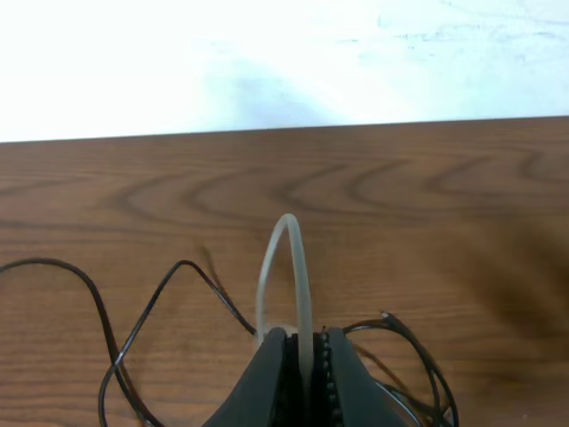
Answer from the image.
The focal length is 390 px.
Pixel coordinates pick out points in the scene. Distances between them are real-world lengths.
The distance separating pixel [206, 99] and pixel [205, 222] is roughly 15.3 centimeters.
In camera coordinates, pixel [321, 229] has a depth of 46.9 centimeters.
From the look of it, pixel [205, 222] is 47.5 centimeters from the camera.
Between pixel [206, 99] and pixel [164, 375], the more distant from the lens is pixel [206, 99].
